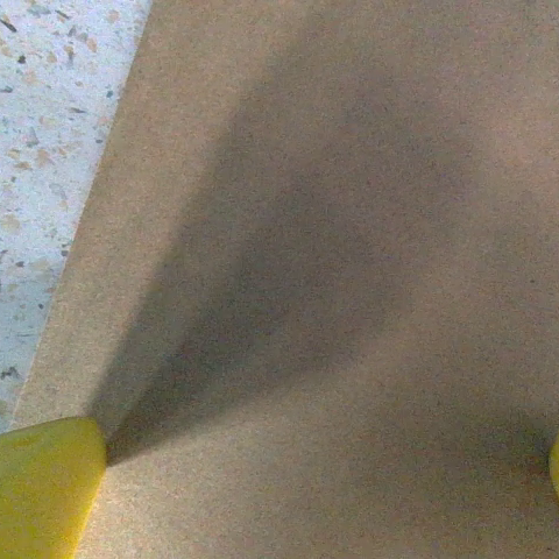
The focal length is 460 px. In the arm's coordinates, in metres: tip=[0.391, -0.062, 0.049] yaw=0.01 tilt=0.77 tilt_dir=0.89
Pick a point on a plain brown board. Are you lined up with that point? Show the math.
Plain brown board: pixel (381, 249)
Spot straight below the gripper: (307, 436)
Gap right in the picture ~ 0.014 m
Gap up in the picture ~ 0.042 m
Picture right, in the arm's axes = (cos(yaw), sin(yaw)) = (cos(0.01), sin(0.01)) = (1.000, 0.010)
Picture up, in the arm's axes = (-sin(yaw), cos(yaw)) = (-0.010, 1.000)
Move = gap right * picture right + gap up * picture up = 0.014 * (1.000, 0.010) + 0.042 * (-0.010, 1.000) = (0.014, 0.042) m
Goal = tip + move = (0.391, -0.062) + (0.014, 0.042) = (0.405, -0.020) m
Length of the move = sqrt(0.014**2 + 0.042**2) = 0.044 m
Lined up (within 0.02 m)? 0.044 >= 0.02, so no
